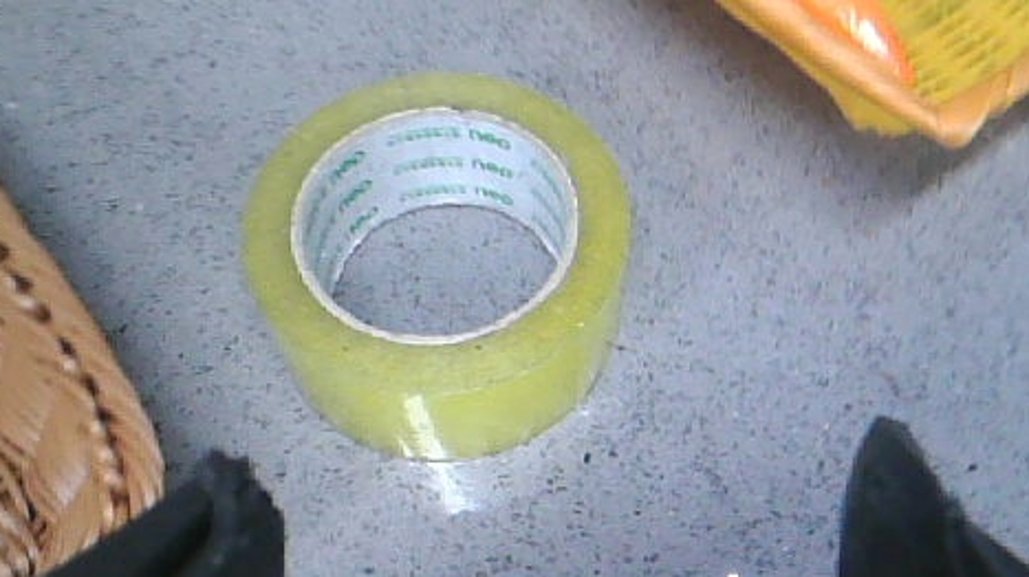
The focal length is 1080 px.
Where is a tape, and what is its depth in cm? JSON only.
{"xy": [419, 142], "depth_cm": 34.0}
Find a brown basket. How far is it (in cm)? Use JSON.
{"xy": [18, 450], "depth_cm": 30.3}
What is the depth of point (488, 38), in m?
0.41
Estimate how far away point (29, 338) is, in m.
0.27
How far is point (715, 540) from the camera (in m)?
0.31
